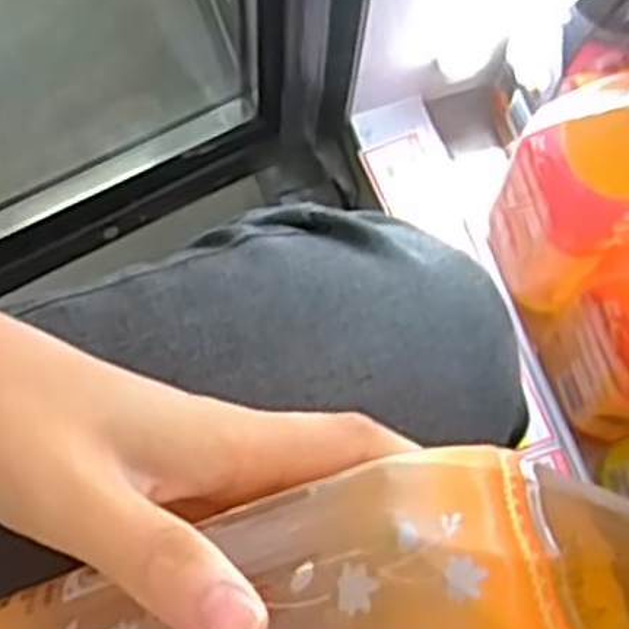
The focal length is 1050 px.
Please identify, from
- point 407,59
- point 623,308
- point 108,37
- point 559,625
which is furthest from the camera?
point 108,37

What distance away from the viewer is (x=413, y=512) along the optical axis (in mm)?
219

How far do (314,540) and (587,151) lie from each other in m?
0.342

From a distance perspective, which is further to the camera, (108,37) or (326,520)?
(108,37)

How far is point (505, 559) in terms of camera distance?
0.213 metres

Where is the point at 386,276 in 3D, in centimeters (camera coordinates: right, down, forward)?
(2.1, -1.1, 31.4)

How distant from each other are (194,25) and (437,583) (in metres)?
0.736

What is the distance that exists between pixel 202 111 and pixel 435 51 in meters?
0.150

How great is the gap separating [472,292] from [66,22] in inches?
25.10

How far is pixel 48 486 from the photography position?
228mm

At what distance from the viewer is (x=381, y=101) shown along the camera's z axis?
66.6 cm

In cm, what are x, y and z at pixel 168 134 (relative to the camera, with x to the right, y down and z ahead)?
(-9.2, -11.4, 65.6)

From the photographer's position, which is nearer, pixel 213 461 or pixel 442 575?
pixel 442 575

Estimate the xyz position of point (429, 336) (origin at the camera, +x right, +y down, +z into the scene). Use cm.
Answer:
(3.3, 0.6, 30.9)

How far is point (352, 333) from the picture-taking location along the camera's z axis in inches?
11.84

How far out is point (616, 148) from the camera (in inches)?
20.13

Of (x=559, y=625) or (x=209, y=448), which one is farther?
(x=209, y=448)

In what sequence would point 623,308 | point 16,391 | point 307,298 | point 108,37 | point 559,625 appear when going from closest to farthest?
1. point 559,625
2. point 16,391
3. point 307,298
4. point 623,308
5. point 108,37

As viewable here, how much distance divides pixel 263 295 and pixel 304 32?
29.4cm

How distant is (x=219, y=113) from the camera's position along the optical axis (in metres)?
0.659

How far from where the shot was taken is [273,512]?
0.766 feet

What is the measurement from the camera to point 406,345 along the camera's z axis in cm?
30.5

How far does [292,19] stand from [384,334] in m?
0.295
